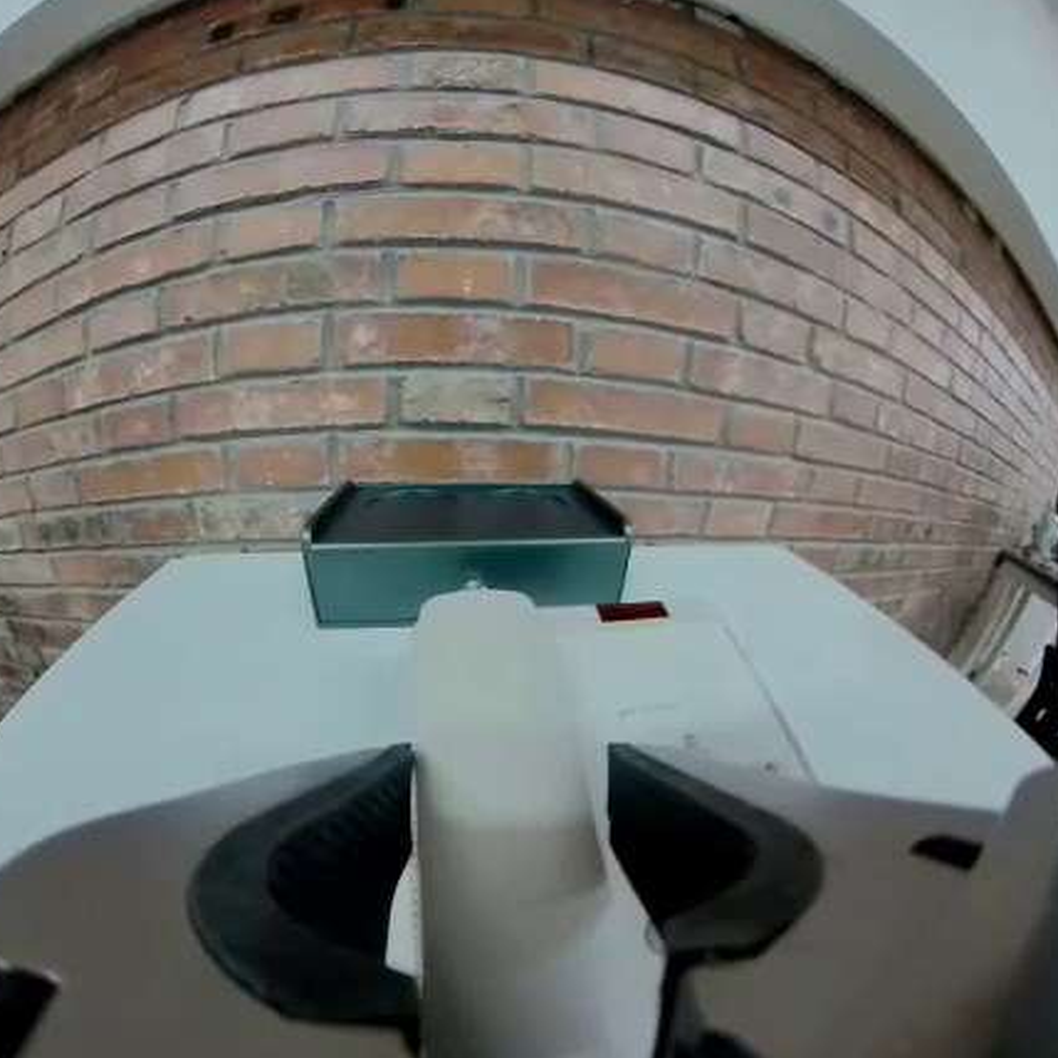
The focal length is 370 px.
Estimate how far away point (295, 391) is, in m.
0.316
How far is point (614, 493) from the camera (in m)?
0.412
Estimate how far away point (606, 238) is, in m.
0.290
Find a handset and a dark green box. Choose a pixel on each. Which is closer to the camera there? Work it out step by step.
Handset: pixel (498, 700), depth ≈ 11.3 cm
Dark green box: pixel (463, 552), depth ≈ 25.8 cm
Comparison: 11.3 < 25.8
Answer: handset
